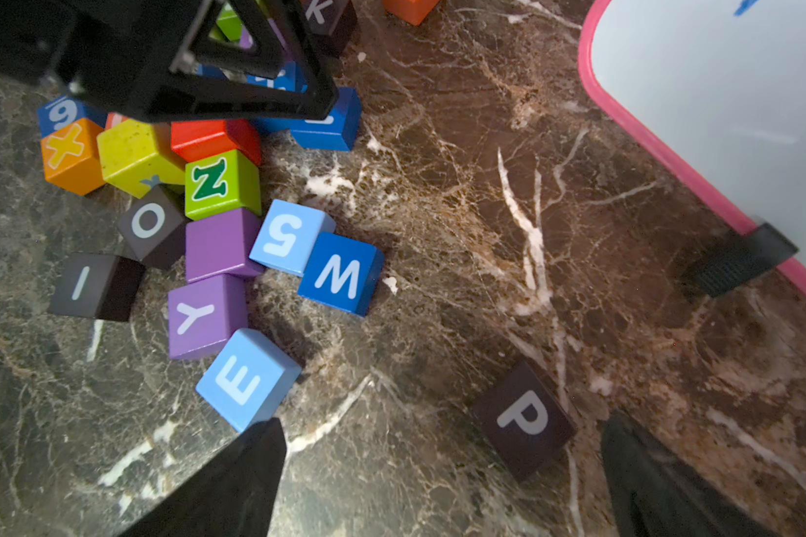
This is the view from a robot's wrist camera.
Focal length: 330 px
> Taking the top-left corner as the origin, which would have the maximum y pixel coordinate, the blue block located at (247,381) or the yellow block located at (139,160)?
the blue block
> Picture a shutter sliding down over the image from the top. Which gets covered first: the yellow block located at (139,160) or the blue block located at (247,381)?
the yellow block
